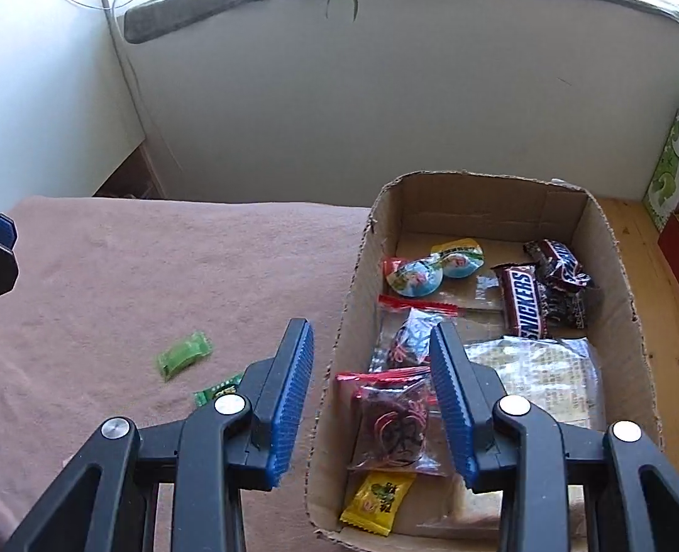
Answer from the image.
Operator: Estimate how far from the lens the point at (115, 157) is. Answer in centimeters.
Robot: Maybe 74.8 cm.
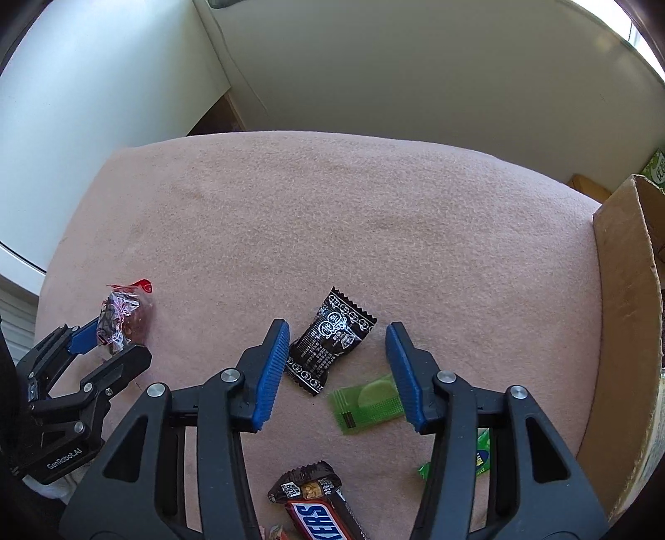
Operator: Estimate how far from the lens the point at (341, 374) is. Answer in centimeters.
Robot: Maybe 11.9 cm.
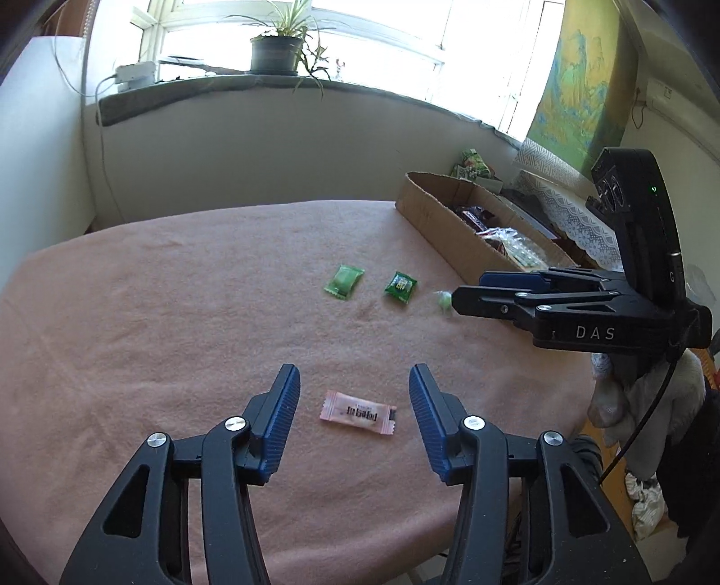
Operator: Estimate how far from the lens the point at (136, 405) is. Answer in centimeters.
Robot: Maybe 13.6 cm.
